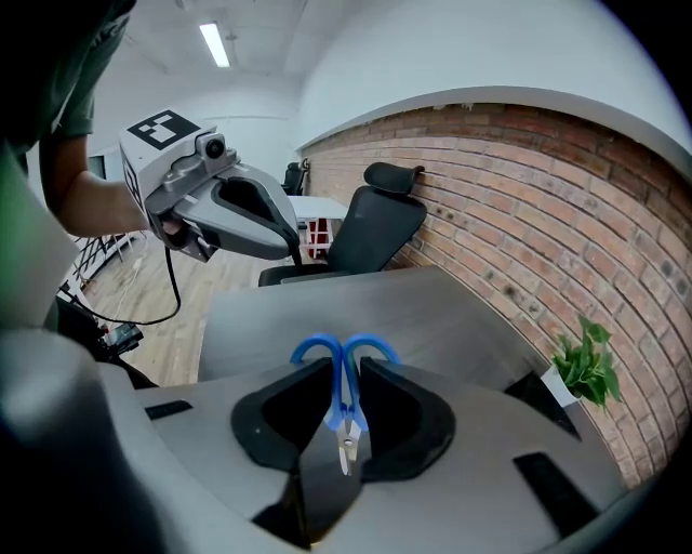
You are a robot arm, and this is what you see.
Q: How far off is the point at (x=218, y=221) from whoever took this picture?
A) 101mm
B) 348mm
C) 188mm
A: A)
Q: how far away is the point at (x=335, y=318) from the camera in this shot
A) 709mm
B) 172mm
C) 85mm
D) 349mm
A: D)
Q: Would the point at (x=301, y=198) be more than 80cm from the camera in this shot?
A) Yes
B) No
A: A)
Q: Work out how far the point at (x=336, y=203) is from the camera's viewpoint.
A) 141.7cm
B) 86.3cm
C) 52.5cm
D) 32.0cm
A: A)
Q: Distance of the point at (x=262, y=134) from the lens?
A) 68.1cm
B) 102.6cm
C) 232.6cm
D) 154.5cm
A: C)
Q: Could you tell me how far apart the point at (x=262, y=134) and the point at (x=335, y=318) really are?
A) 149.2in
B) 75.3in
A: A)
